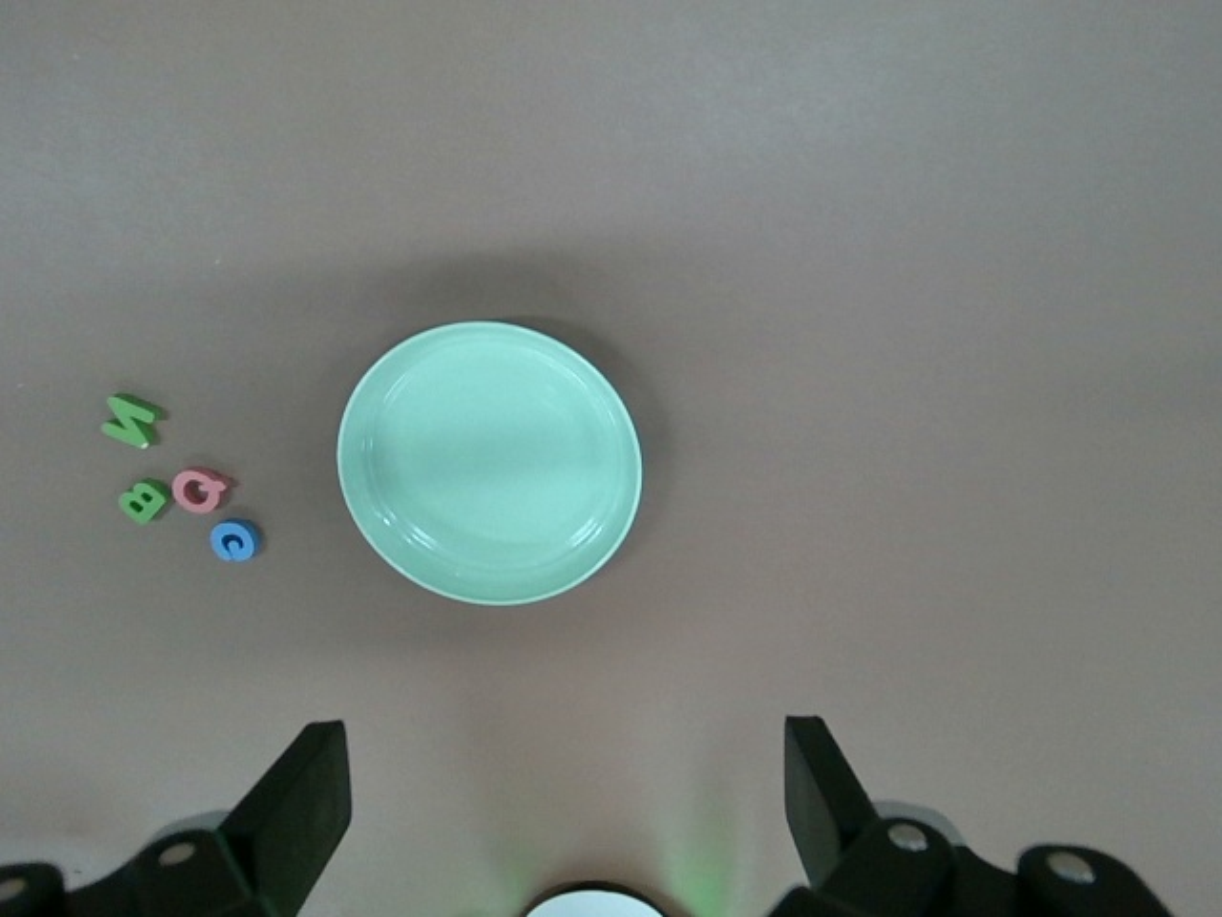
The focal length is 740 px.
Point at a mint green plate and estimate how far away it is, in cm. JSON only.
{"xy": [491, 463], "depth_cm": 50.2}
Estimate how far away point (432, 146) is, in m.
0.436
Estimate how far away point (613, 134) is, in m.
0.432
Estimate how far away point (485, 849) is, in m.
0.638
